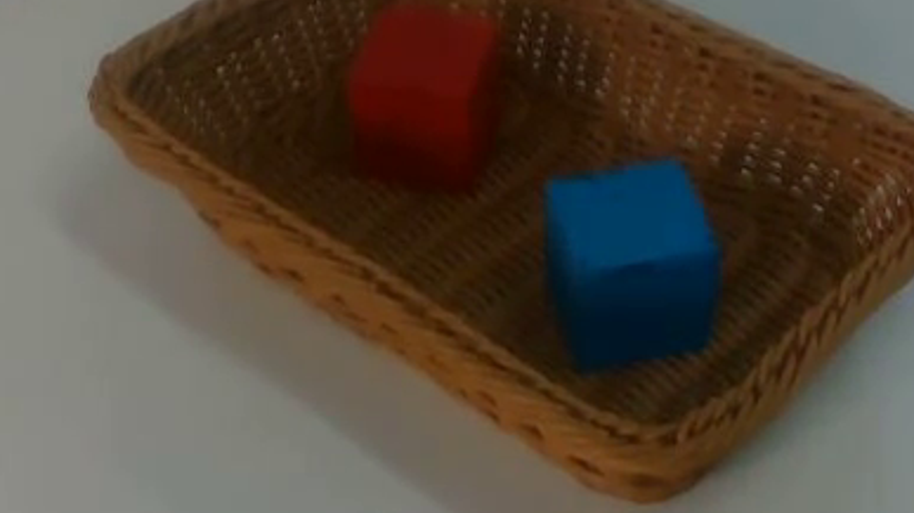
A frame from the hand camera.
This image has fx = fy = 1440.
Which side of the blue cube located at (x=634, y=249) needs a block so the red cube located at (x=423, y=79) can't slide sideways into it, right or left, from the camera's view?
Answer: left
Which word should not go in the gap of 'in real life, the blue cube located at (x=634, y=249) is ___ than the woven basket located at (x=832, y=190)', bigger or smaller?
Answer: bigger
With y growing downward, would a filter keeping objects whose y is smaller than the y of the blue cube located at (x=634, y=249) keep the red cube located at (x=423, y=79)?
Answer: yes
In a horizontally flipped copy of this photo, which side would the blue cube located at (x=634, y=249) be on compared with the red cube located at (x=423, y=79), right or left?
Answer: left
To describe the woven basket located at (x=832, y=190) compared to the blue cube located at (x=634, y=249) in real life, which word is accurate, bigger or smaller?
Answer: bigger
